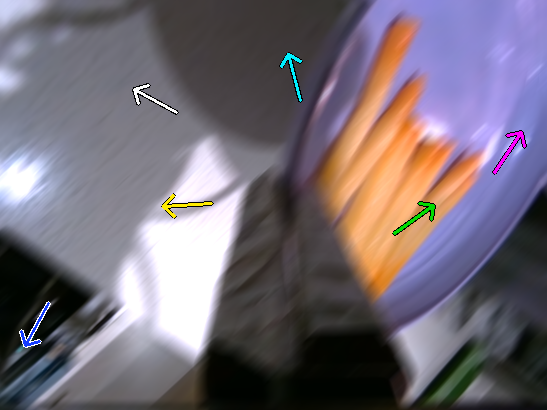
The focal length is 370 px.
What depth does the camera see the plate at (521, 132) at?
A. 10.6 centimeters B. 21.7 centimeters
B
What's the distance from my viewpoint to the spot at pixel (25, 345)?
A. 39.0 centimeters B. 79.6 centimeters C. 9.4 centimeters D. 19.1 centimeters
B
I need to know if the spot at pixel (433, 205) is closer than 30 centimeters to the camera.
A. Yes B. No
A
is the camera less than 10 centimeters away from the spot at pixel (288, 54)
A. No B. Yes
A
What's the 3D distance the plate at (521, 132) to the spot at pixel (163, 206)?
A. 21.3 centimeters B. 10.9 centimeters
A
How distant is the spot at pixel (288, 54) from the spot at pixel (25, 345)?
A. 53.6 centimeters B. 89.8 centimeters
B
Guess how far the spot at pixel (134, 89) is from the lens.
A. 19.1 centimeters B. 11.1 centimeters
A
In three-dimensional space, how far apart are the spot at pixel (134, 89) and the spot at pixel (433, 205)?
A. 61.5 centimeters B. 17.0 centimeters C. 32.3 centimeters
B
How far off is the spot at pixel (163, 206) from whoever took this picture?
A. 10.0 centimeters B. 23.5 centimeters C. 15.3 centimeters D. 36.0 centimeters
B
